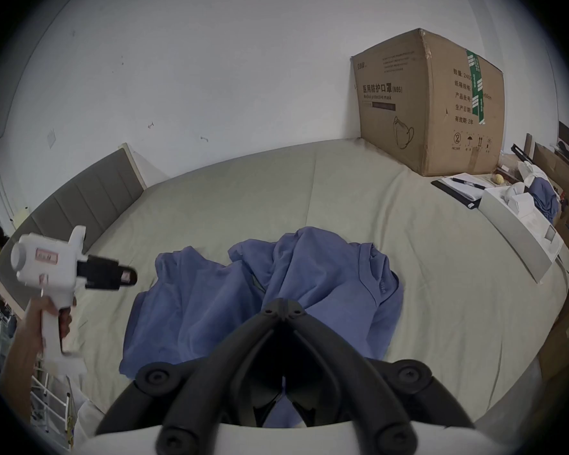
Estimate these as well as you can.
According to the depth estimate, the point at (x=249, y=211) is 48.4 cm from the camera.
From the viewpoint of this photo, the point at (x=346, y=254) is 29.1 cm away.
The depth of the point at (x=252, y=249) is 31.5 cm.
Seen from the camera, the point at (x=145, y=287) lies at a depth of 32.2 cm.
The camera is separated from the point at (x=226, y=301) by 23.1 cm.
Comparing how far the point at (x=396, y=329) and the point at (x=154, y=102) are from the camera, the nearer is the point at (x=396, y=329).
